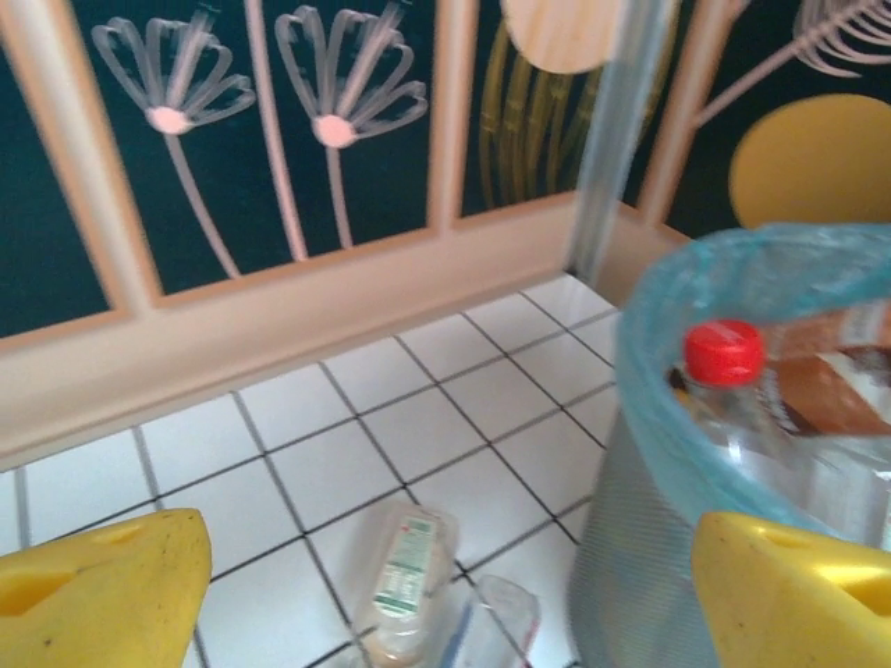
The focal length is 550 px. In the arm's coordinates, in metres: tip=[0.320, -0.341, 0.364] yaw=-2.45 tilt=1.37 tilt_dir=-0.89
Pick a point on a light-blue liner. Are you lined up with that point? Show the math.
Light-blue liner: at (661, 418)
Spot straight below the gripper: below the image
Error right in the image ≈ 0.093 m
Error up in the image ≈ 0.103 m
Image right, in the arm's axes = (cos(yaw), sin(yaw)) = (cos(-2.45), sin(-2.45)) = (-0.770, -0.638)
Image up, in the arm's axes = (-sin(yaw), cos(yaw)) = (0.638, -0.770)
Move = error right × image right + error up × image up = 0.093 × (-0.770, -0.638) + 0.103 × (0.638, -0.770) = (-0.006, -0.139) m
Goal = tip + move = (0.320, -0.341) + (-0.006, -0.139) = (0.314, -0.480) m
Length of the move = √((-0.006)² + (-0.139)²) = 0.139 m
Lined up (within 0.02 m)? 0.139 ≥ 0.02, so no
